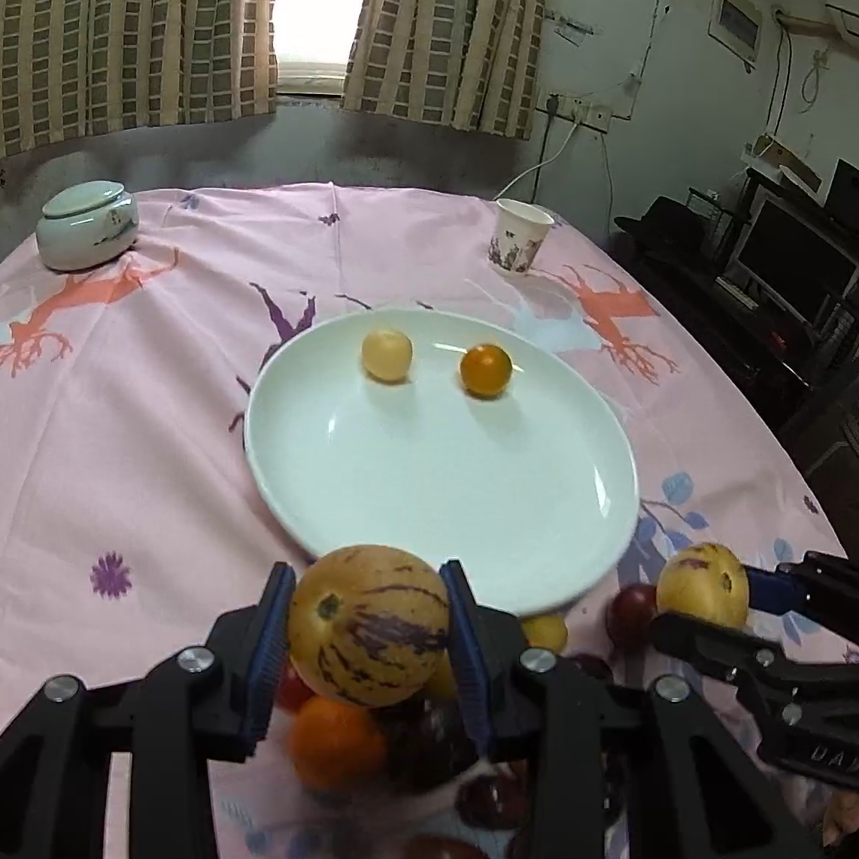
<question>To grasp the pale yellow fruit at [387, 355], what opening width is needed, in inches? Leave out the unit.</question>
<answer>1.5</answer>
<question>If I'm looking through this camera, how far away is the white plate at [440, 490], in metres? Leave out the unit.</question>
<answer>0.280</answer>
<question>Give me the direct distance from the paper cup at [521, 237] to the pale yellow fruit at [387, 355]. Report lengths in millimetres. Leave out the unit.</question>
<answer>282</answer>
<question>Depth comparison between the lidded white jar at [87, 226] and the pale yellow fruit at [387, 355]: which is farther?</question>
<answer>lidded white jar</answer>
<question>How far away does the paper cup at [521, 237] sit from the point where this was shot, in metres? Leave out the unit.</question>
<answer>0.466</answer>
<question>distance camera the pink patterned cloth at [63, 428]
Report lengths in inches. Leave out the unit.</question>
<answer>11.1</answer>
